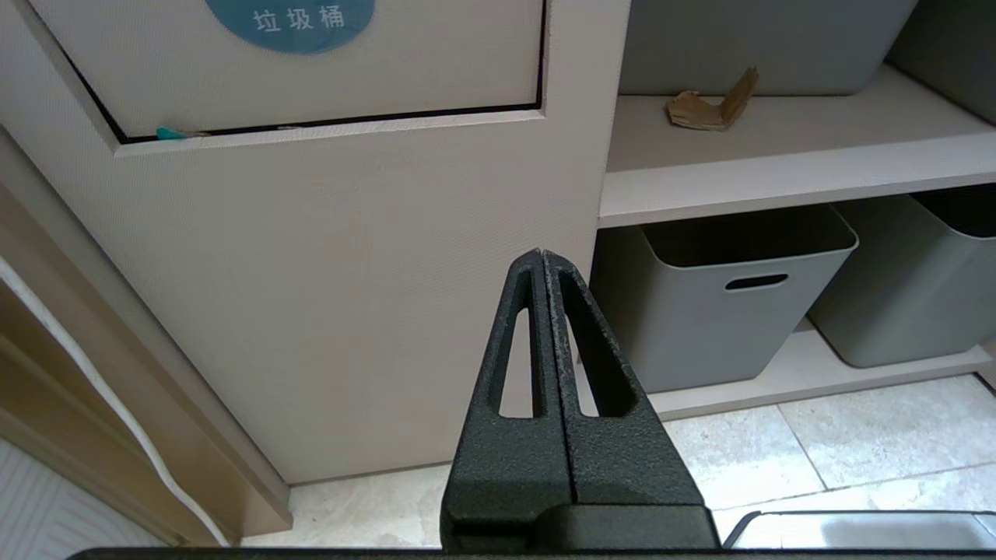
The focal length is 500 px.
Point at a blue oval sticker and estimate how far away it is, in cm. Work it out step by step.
Position in the image: (289, 26)
Opposite edges: (225, 26), (366, 26)
Span in the image = 366 - 225 = 141 px
True span: about 8.5 cm
Distance = focal length * true span / span in the image = 500 * 8.5 / 141 = 30.1 cm
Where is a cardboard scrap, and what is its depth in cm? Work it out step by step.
Position in the image: (693, 113)
Opposite edges: (672, 122), (751, 94)
Span in the image = sqrt((751 - 672)^2 + (122 - 94)^2) = 84 px
True span: about 9.2 cm
Distance = focal length * true span / span in the image = 500 * 9.2 / 84 = 54.8 cm
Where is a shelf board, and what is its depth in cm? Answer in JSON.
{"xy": [807, 374], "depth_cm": 82.9}
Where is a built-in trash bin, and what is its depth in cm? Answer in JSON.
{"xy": [706, 282], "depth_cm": 61.1}
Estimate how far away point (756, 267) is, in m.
0.602
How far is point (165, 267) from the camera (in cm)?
42.7
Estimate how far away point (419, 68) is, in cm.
34.5
